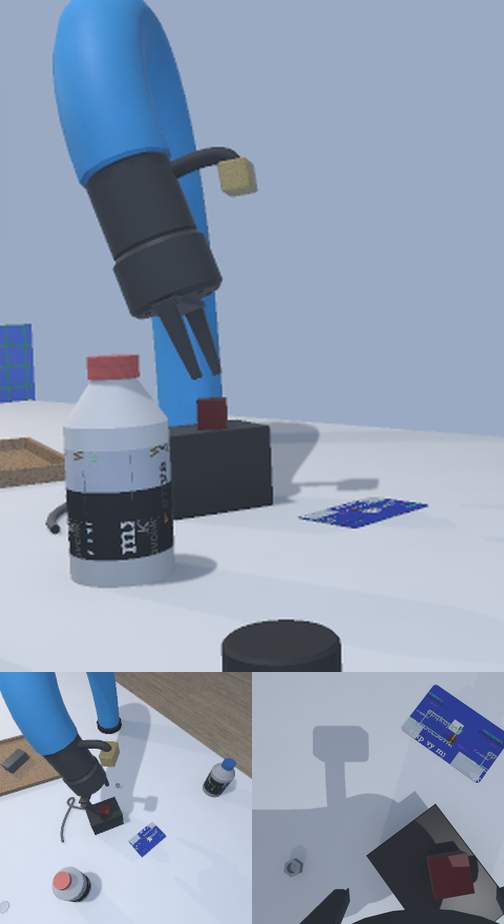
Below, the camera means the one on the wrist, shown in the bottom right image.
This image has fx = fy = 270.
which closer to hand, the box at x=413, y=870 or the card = The box.
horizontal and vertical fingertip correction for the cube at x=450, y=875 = Right: 0.6 inches, then up: 0.0 inches.
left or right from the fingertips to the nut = Left.
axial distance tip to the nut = 3.4 inches.
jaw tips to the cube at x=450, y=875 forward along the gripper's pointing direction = 0.7 inches.
